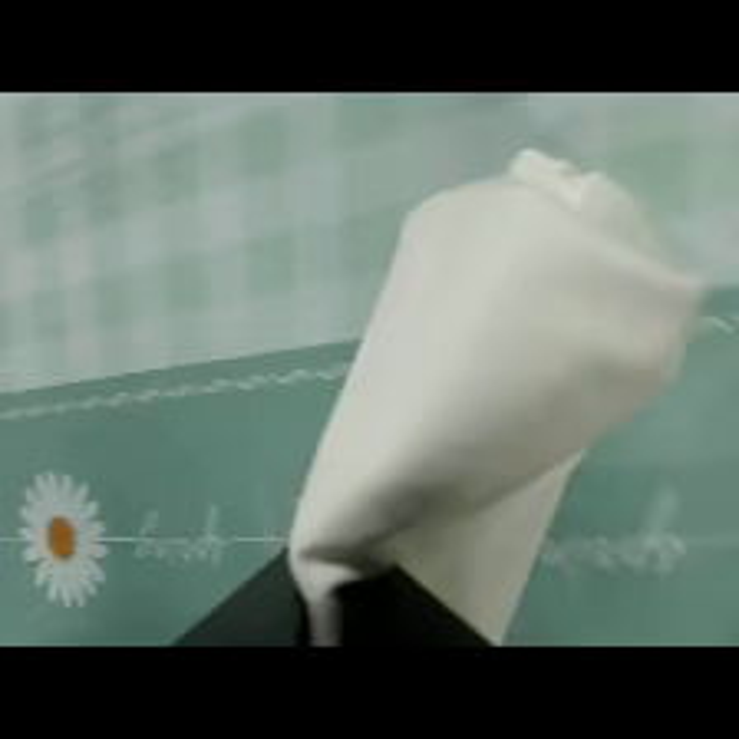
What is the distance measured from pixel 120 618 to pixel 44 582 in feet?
0.313

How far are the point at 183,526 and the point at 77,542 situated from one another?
0.125 m

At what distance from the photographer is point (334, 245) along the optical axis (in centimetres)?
46.6

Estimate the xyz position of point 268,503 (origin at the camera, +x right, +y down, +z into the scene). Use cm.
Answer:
(-3.6, 6.4, 52.4)

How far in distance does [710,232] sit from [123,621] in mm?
505

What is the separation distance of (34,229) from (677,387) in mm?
502

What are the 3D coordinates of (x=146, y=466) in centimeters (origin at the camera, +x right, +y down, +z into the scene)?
(-13.4, 4.3, 58.6)

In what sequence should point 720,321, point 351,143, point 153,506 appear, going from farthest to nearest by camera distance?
point 153,506
point 351,143
point 720,321

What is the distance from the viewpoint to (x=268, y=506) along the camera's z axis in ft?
1.722

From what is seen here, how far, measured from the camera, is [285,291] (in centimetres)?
49.0

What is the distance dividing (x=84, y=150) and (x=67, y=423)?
21.8 centimetres

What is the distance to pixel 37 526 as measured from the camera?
668mm

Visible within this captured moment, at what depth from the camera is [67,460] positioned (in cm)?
63.6

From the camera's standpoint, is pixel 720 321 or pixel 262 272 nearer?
pixel 720 321

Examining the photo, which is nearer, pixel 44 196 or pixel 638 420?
pixel 638 420

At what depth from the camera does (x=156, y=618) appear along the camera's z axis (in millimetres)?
601

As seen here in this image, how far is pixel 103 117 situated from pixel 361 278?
25.2cm

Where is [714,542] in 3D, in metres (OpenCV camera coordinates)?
(0.190, 0.063, 0.367)

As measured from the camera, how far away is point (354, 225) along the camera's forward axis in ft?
1.498

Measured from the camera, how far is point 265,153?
486 mm

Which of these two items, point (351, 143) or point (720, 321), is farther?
point (351, 143)

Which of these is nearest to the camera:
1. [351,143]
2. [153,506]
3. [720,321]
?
[720,321]

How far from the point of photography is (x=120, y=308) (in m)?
0.578
